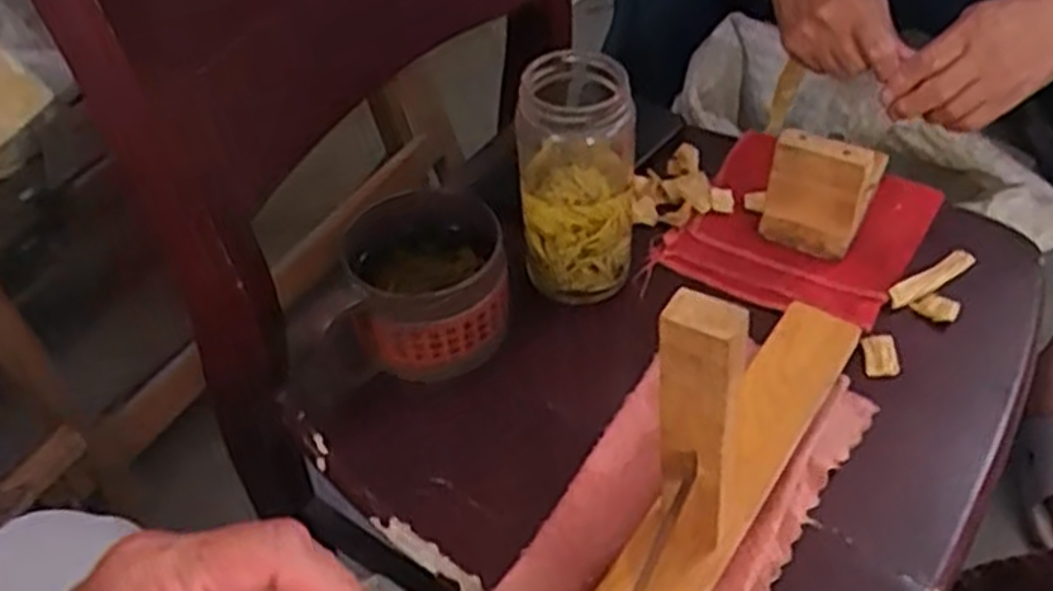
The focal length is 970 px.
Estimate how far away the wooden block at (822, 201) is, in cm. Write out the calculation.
Edge pixels: (835, 139), (804, 253)
Real size ≈ 7.8 cm
Apparent size = sqrt((835 - 804)^2 + (253 - 139)^2) = 118 px
Depth = focal length * real size / apparent size = 970 * 7.8 / 118 = 64.1 cm
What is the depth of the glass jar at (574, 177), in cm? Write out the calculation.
Edge pixels: (574, 49), (574, 305)
Real size ≈ 16.0 cm
Apparent size = 305 - 49 = 256 px
Depth = focal length * real size / apparent size = 970 * 16.0 / 256 = 60.6 cm
